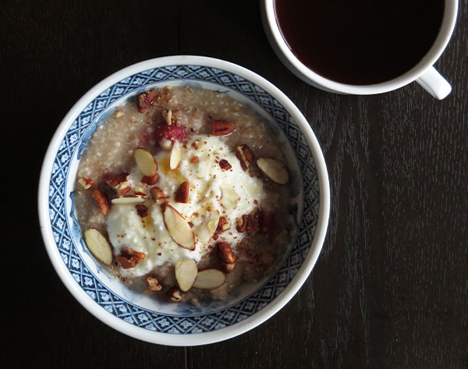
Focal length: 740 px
Query: What's the camera's distance to the bowl at pixel x=146, y=308?
A: 66.5 centimeters
B: 38.5 centimeters
Result: B
Query: Please determine how far apart the breakfast bowl of oatmeal at pixel x=183, y=201 and the bowl at pixel x=146, y=308 are.
A: 3.8 centimeters
B: 6.0 centimeters
Result: B
Query: Width across the sliced almond at pixel x=179, y=228, please. I need it in centimetres.
Result: 1.1 centimeters
Query: Please work out how wide the breakfast bowl of oatmeal at pixel x=183, y=201 is.
A: 29.7 centimeters
B: 15.0 centimeters
Result: B
Query: Estimate the physical length of the sliced almond at pixel x=179, y=228 from the picture.
A: 10.8 centimeters
B: 2.6 centimeters
C: 5.3 centimeters
D: 1.3 centimeters
Result: B
Query: narrower than 8.4 centimeters, the bowl at pixel x=146, y=308?
A: No
B: Yes
Result: A
